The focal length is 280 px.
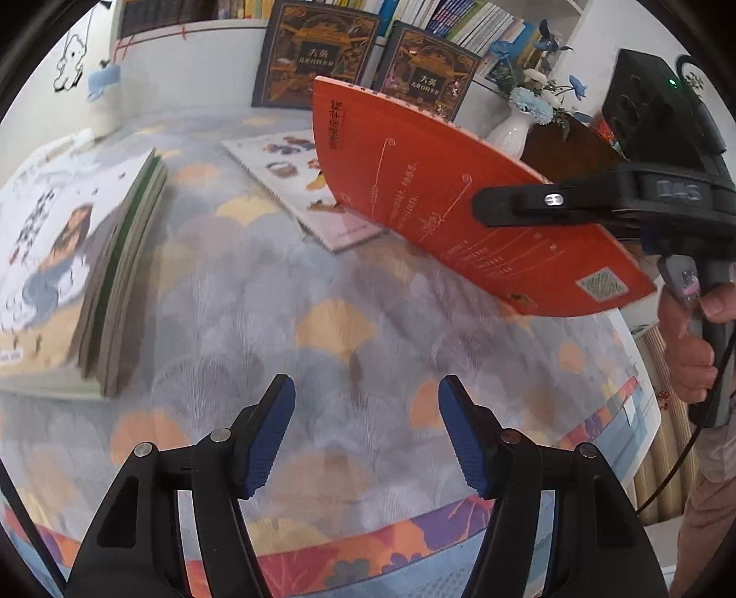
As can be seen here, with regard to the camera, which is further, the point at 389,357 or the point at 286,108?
the point at 286,108

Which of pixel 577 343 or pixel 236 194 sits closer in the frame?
pixel 236 194

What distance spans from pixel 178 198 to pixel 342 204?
0.165 metres

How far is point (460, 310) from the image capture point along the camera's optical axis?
9.31 inches

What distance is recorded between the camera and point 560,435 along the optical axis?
0.191 metres

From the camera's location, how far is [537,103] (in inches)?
15.87

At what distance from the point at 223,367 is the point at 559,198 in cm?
19.6

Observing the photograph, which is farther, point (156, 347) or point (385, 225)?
point (385, 225)

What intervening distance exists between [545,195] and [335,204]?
20.0cm

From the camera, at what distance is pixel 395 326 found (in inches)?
8.16

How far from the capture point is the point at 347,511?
4.98 inches

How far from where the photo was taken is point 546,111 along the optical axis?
1.332 ft

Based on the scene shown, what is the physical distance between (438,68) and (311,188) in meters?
0.438

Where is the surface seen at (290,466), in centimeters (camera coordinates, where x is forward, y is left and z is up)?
(13.4, 4.1, -8.7)

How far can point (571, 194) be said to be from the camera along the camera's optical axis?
8.6 cm

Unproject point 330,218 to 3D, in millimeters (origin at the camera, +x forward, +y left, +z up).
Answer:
(243, 31, 79)

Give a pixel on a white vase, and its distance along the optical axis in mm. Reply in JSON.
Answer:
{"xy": [511, 129], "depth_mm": 492}

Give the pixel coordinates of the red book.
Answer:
[437, 198]

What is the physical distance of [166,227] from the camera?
0.193m
